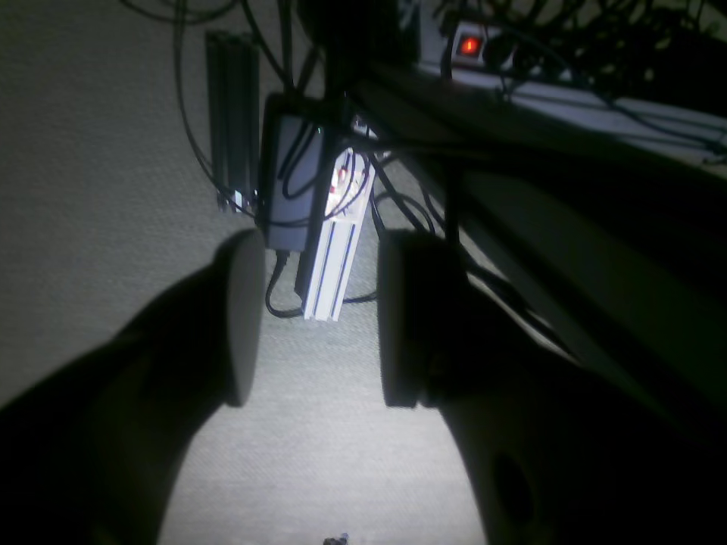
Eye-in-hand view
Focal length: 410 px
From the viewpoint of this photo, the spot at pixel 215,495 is 94.9 cm away.
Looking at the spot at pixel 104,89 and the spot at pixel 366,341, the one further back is the spot at pixel 366,341.
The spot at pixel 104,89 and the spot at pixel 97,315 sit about 38.6 cm from each other.
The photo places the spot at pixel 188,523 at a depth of 98.3 cm.
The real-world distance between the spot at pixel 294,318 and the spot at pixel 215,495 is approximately 53.5 cm.
